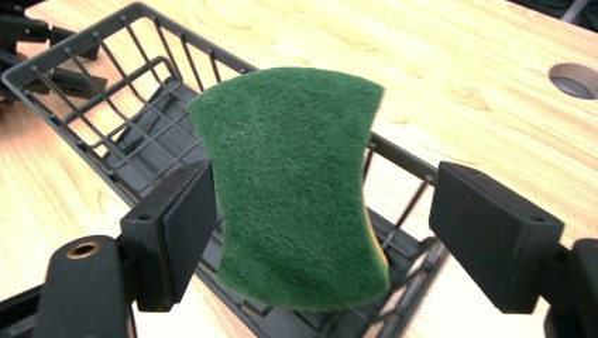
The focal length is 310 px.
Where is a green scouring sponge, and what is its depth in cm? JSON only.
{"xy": [282, 119], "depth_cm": 11.5}
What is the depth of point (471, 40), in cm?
32.4
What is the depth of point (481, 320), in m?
0.186
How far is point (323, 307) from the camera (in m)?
0.127
